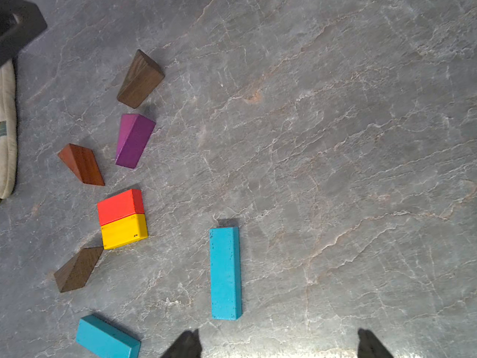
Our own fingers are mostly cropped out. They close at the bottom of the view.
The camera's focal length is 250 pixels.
Do I correct left or right to get aligned with the teal bar at (99, 337)?
left
How far to the left or right of where the gripper is pointing is the yellow block at (126, 230)? Answer in centimetres. Leave out the unit. Use signs: + is left.
18.1
Compute the depth of the teal bar at (99, 337) in camera coordinates. Answer in centimetres. Leave out the unit.
31.2
